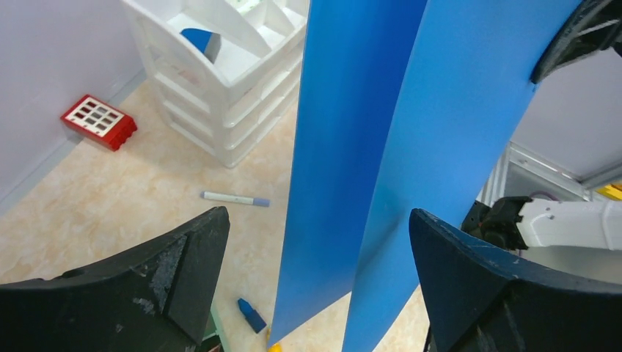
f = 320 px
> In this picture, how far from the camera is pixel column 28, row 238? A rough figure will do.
Around 48 cm
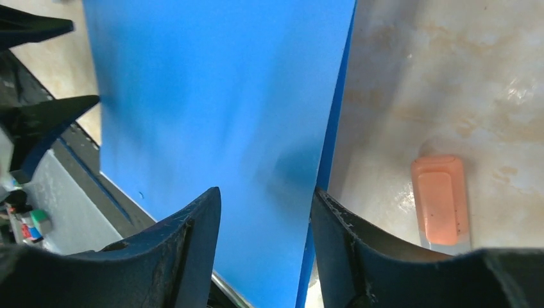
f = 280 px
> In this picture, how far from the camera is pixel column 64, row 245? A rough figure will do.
Around 64 cm
